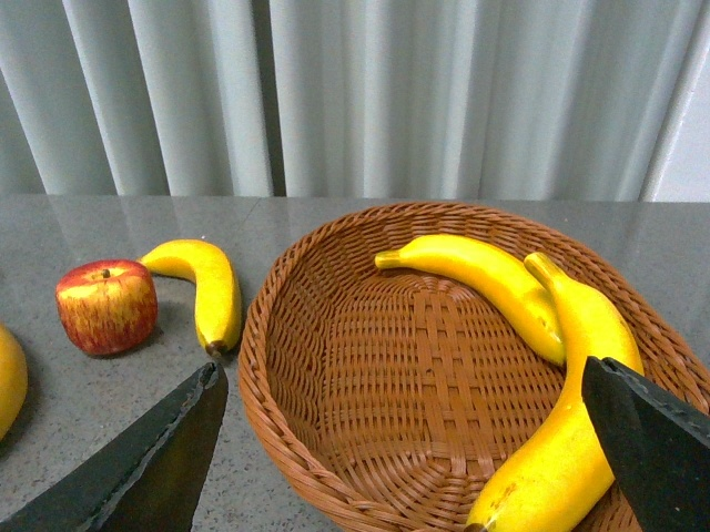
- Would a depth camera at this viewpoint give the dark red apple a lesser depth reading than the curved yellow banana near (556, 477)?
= no
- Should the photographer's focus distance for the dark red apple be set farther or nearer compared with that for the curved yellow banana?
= farther
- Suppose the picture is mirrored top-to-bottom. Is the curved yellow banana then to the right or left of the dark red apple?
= right
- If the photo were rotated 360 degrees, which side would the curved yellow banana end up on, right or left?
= right
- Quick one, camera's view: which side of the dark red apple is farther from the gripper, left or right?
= left
